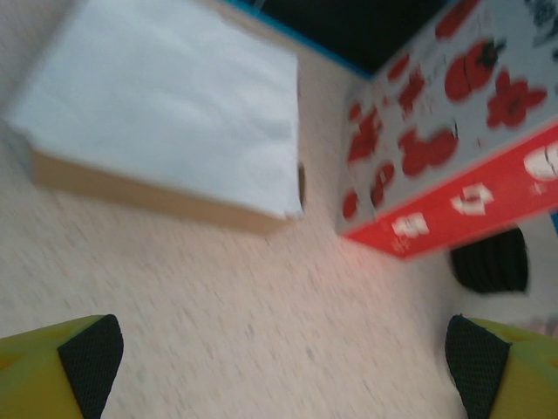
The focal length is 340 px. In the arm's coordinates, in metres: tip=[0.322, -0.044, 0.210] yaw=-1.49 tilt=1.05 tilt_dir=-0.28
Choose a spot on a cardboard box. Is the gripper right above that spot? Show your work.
Cardboard box: pixel (450, 139)
Spot straight below the gripper: (140, 363)
Gap right in the picture ≈ 0.189 m
Gap up in the picture ≈ 0.176 m
Picture right, in the arm's axes = (cos(yaw), sin(yaw)) = (cos(-1.49), sin(-1.49)) = (0.081, -0.997)
Picture up, in the arm's axes = (-sin(yaw), cos(yaw)) = (0.997, 0.081)
Move = gap right × picture right + gap up × picture up = 0.189 × (0.081, -0.997) + 0.176 × (0.997, 0.081) = (0.191, -0.174) m
New position = tip + move = (0.322, -0.044) + (0.191, -0.174) = (0.513, -0.218) m
Distance to move = √(0.191² + (-0.174)²) = 0.258 m
Lined up (within 0.02 m)? 0.258 ≥ 0.02, so no
